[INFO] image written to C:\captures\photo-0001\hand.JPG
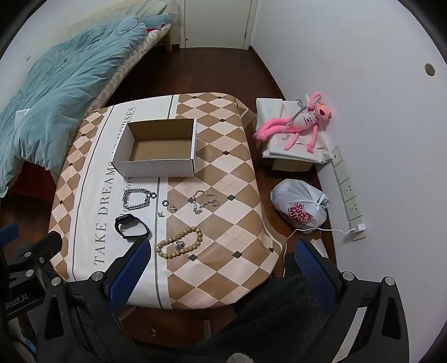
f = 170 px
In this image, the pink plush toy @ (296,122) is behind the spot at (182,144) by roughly 0.364 m.
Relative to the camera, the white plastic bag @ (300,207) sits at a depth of 0.664 m.
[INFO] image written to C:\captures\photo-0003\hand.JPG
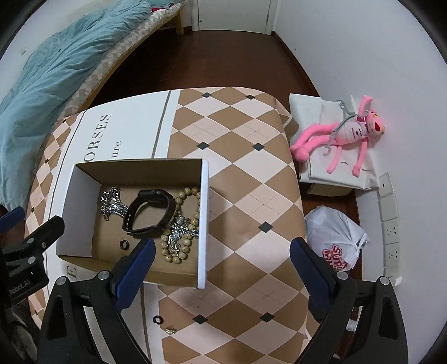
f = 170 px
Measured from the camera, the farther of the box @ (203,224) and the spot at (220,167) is the spot at (220,167).
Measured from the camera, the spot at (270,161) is 0.242 m away.
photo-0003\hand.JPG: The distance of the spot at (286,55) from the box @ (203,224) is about 1.767 m.
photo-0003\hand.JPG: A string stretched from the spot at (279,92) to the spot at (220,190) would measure 1.038 m.
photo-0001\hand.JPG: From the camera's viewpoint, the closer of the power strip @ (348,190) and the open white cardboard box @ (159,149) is the open white cardboard box.
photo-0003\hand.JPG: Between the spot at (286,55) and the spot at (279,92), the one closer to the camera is the spot at (279,92).
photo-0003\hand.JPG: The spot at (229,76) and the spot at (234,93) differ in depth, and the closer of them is the spot at (234,93).
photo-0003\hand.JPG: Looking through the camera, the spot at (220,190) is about 0.226 m away.
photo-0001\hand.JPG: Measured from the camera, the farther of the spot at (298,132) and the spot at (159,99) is the spot at (298,132).
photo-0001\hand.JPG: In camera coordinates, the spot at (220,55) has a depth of 1.589 m.
